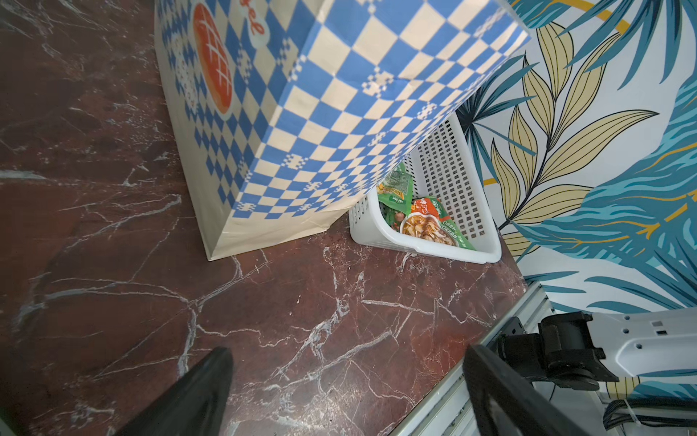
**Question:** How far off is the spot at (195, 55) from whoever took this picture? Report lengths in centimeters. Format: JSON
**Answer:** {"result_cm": 14.8}

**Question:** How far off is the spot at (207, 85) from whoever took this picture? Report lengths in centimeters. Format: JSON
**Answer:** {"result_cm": 14.6}

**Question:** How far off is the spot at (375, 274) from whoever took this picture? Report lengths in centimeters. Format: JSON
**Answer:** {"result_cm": 37.0}

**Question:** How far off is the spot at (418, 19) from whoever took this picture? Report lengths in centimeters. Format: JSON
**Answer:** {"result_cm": 8.1}

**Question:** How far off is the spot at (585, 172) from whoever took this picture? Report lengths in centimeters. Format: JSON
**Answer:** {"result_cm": 56.7}

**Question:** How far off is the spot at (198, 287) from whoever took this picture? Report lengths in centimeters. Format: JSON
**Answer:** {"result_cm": 24.1}

